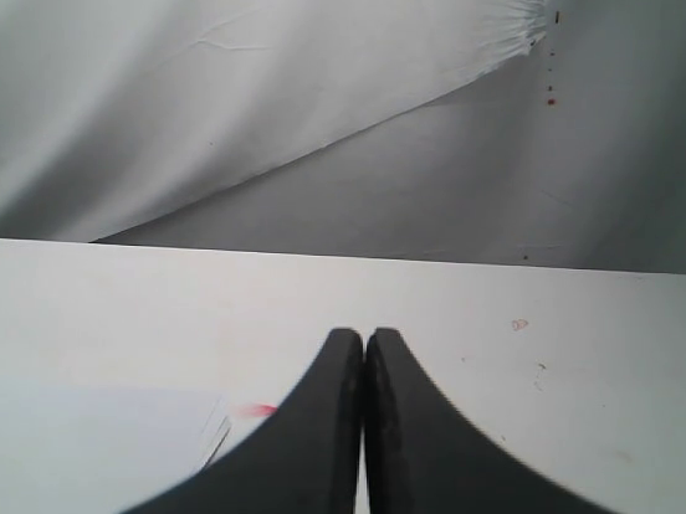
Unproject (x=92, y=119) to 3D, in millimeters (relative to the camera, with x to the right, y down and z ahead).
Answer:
(-383, -211, 946)

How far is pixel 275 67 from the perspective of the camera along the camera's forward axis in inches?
34.39

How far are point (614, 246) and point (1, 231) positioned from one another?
99.8cm

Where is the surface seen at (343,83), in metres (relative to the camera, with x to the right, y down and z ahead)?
(0.001, -0.248, 0.869)

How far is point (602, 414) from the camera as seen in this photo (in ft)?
1.500

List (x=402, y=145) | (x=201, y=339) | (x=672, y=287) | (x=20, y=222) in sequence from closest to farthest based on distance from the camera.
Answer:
(x=201, y=339)
(x=672, y=287)
(x=402, y=145)
(x=20, y=222)

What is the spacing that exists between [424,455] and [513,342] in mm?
502

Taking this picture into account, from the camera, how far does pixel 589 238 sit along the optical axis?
0.916 m

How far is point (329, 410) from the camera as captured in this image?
0.280 ft

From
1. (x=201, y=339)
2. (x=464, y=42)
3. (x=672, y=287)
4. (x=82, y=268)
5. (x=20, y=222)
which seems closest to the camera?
(x=201, y=339)

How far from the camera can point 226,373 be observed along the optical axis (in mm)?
514

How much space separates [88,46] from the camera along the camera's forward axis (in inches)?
35.02

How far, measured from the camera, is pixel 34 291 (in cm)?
66.6

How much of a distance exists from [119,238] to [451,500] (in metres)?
1.075

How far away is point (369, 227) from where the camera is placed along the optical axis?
0.976 metres

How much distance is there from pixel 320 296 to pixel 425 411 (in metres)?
0.557

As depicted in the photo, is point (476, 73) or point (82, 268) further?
point (476, 73)

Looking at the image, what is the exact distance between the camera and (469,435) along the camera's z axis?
0.079 metres

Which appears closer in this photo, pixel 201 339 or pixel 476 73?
pixel 201 339

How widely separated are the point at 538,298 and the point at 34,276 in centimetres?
55.4

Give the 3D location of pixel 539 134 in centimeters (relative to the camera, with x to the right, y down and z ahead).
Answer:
(28.1, -17.5, 86.7)

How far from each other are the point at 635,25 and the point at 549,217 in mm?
284

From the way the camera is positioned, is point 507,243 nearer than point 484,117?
No
